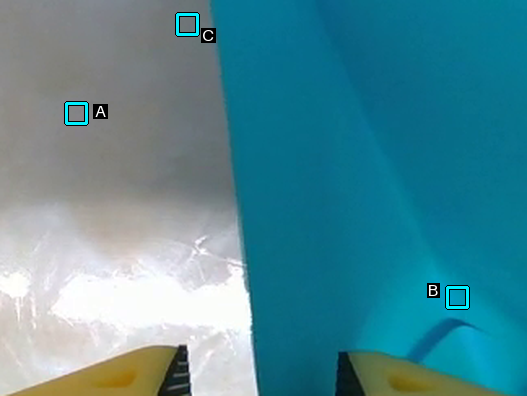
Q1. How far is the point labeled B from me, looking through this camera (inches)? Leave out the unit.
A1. 5.6

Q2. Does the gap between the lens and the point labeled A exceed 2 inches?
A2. yes

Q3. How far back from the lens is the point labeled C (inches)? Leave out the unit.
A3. 4.5

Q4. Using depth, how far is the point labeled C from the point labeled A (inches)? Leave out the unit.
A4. 1.0

